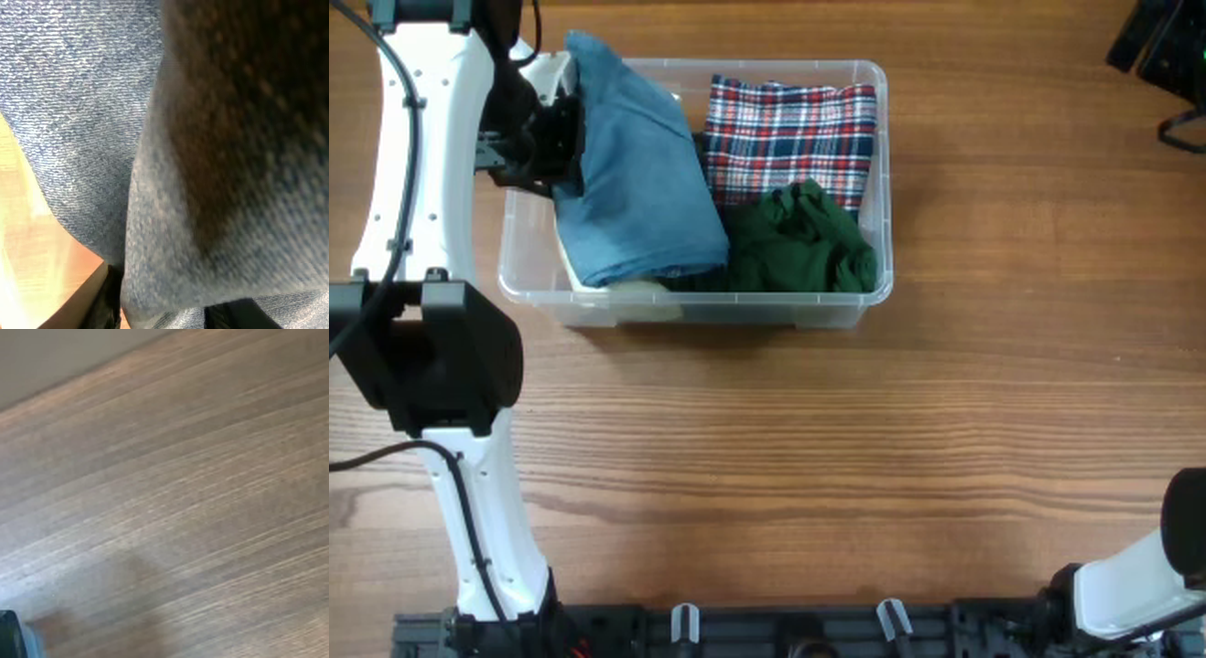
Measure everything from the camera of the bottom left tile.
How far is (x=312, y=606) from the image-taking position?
375mm

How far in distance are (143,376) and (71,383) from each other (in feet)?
0.24

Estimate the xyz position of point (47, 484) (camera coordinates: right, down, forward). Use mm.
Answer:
(-102, -10, 489)

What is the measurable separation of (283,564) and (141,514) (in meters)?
0.13

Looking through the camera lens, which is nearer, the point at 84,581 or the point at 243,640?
the point at 243,640

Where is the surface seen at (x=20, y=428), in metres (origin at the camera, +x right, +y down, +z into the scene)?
(-0.132, -0.063, 0.515)

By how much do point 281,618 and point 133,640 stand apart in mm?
121

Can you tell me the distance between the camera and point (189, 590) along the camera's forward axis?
41.5 cm

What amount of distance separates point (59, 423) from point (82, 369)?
56mm

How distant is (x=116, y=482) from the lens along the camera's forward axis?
0.46m

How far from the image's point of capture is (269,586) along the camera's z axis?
39.1cm

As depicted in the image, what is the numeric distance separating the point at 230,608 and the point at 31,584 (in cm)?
17.7

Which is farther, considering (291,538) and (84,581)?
(84,581)

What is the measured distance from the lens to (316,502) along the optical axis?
392mm

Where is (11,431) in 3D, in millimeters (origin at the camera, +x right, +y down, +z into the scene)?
(-141, -60, 518)

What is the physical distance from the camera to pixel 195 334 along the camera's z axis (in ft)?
1.54

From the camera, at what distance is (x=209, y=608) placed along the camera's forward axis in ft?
1.33

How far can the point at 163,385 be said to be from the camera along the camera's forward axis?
0.47 m

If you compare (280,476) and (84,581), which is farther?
(84,581)

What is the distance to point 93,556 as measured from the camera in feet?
1.49

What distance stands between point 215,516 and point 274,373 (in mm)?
137
